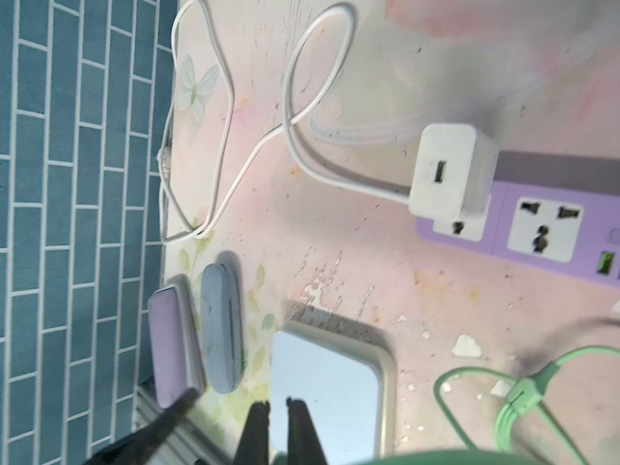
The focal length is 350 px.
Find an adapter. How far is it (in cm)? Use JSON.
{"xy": [456, 153], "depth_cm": 20.8}
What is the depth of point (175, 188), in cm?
58.8
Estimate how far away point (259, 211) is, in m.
0.446
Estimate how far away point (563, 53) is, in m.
0.240
